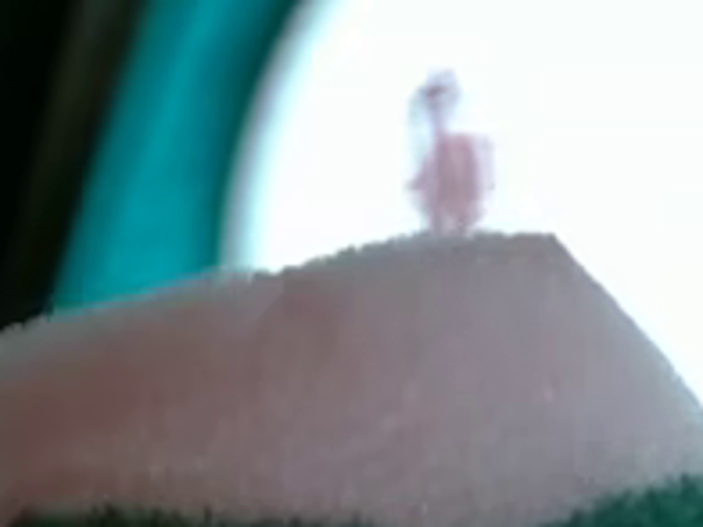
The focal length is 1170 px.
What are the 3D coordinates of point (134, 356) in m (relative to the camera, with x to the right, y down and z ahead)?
(-0.014, 0.006, 0.075)

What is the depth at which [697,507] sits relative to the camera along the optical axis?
71 millimetres

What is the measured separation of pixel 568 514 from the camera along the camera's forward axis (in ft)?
0.221

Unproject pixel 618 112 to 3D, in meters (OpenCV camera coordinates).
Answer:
(0.055, -0.031, 0.246)

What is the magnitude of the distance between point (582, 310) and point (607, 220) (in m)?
0.177

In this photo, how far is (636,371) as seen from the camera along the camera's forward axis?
77 millimetres

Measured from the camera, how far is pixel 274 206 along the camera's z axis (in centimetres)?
22.3

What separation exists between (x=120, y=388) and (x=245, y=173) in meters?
0.150

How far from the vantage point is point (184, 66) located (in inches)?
8.28

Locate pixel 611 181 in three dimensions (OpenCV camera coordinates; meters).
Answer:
(0.055, -0.017, 0.251)

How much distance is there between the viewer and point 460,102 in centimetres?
23.2

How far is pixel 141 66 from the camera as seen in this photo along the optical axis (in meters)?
0.207

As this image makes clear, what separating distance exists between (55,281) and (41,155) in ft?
0.078

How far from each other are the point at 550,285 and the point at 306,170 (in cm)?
14.3

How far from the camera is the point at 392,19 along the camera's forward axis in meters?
0.221

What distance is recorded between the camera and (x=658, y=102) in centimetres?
24.9
